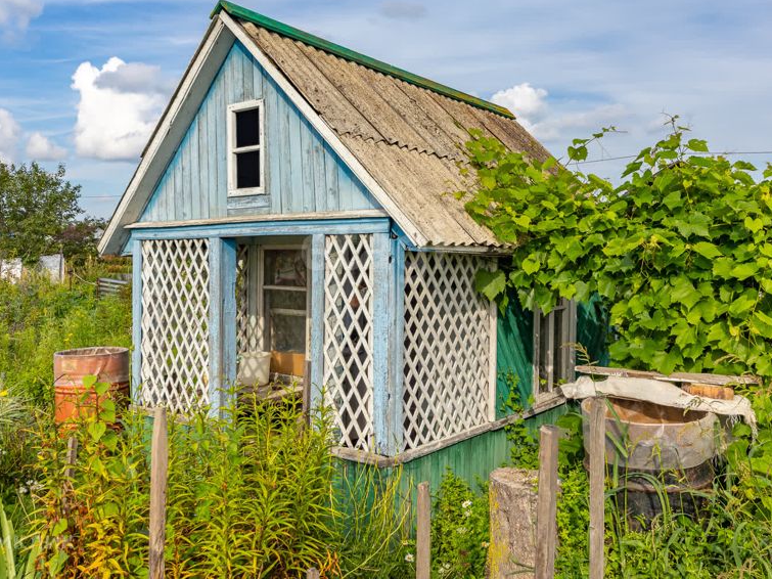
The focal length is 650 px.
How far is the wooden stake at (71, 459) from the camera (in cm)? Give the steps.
Edges: (73, 435), (70, 478)
True span ≈ 28.2 cm
Span in pixels = √((73 − 70)² + (478 − 435)²) = 43 px
Distance = focal length × true span / span in pixels = 650 × 28.2 / 43 = 426.3 cm
